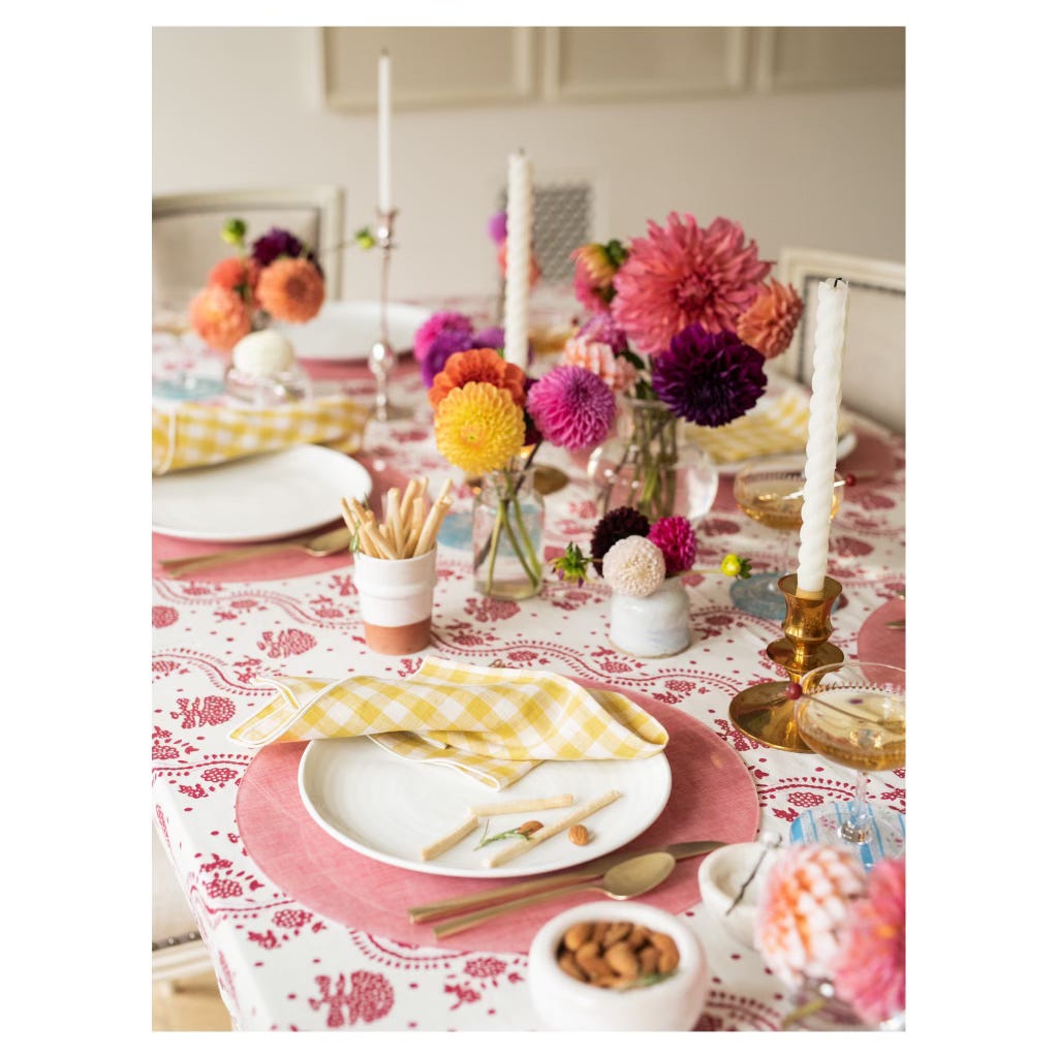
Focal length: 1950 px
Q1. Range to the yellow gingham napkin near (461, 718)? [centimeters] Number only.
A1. 152.4

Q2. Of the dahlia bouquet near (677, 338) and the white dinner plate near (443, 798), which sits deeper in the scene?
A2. dahlia bouquet

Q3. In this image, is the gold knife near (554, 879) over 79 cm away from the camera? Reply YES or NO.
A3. YES

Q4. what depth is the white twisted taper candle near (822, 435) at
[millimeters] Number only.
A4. 1474

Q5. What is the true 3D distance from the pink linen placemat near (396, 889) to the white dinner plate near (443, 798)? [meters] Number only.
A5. 0.113

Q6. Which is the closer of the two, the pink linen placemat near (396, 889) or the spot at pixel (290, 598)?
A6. pink linen placemat near (396, 889)

